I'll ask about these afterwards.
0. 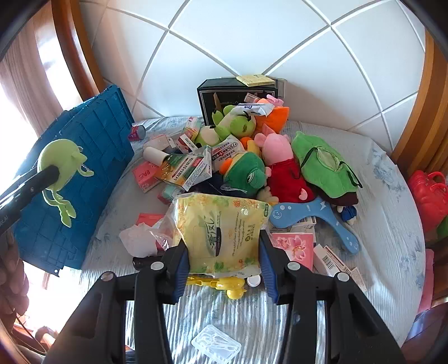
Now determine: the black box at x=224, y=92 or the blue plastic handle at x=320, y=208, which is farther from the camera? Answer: black box
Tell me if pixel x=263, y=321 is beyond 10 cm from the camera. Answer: yes
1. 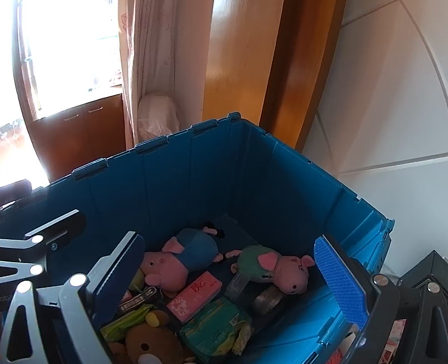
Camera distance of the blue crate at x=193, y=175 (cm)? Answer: 46.1
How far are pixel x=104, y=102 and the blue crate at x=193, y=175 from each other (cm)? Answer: 107.9
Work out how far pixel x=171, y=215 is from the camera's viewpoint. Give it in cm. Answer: 48.2
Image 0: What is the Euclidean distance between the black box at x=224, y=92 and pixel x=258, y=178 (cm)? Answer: 35.9
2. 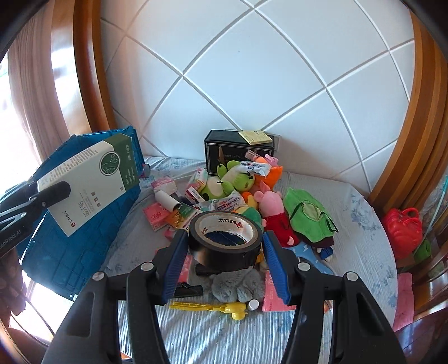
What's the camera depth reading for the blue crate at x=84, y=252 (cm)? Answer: 32.7
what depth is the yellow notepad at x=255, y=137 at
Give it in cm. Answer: 65.9
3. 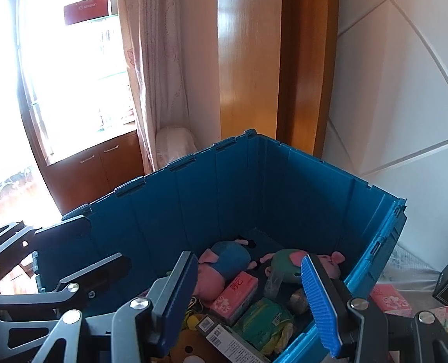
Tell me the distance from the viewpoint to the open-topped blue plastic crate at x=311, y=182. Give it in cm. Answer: 51.2
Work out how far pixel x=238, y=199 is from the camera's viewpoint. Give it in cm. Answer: 62.6
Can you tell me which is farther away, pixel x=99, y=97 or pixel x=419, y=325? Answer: pixel x=99, y=97
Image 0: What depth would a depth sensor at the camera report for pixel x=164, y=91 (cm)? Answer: 68.9
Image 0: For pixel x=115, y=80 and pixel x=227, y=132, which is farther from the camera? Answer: pixel x=115, y=80
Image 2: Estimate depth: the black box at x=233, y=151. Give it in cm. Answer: 67.1
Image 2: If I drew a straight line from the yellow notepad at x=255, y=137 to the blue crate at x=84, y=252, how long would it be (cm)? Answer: 70.8
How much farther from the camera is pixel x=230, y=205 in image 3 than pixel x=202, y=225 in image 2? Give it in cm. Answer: 48.8
